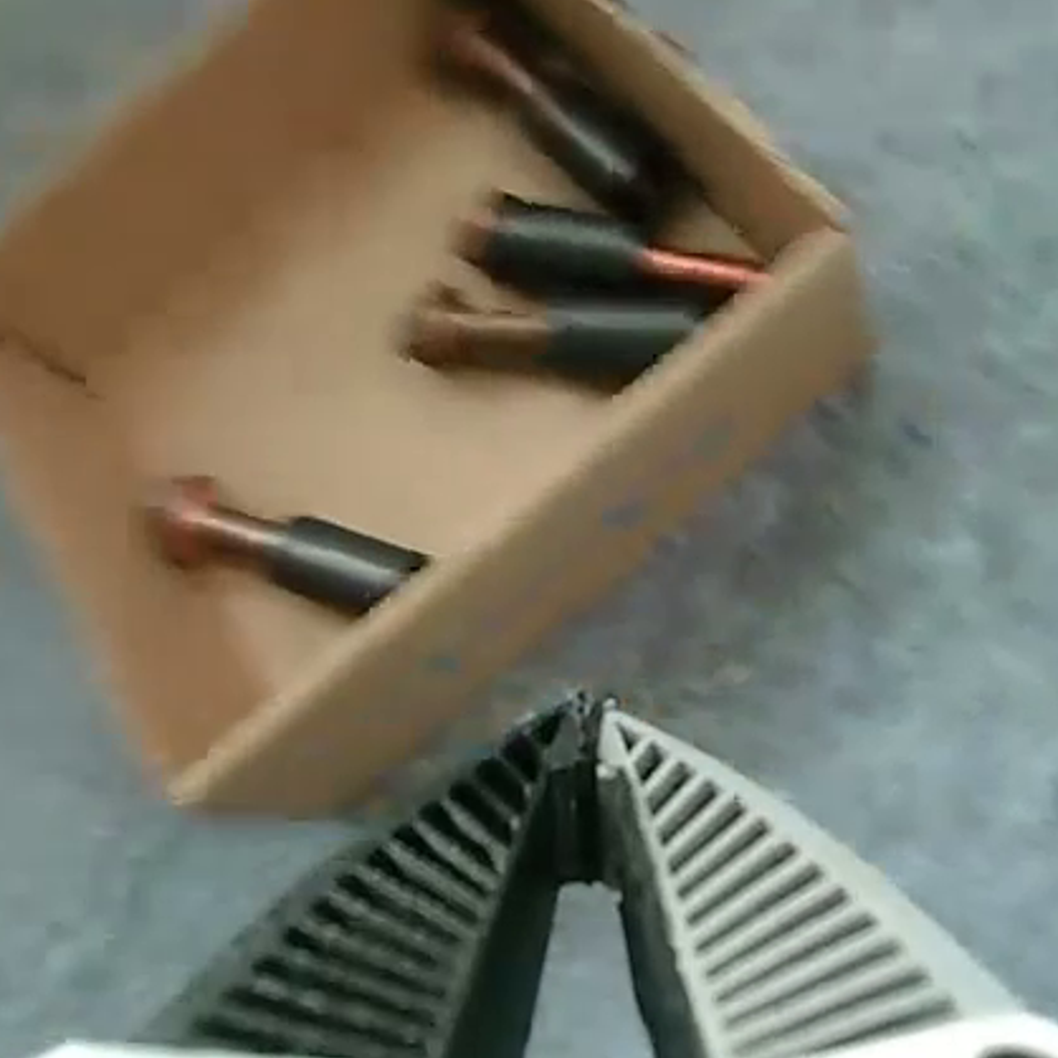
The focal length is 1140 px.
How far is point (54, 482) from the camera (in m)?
0.25
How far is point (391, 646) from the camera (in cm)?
20.2
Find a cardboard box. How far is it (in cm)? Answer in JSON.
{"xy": [188, 310], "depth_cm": 28.9}
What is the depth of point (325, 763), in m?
0.22
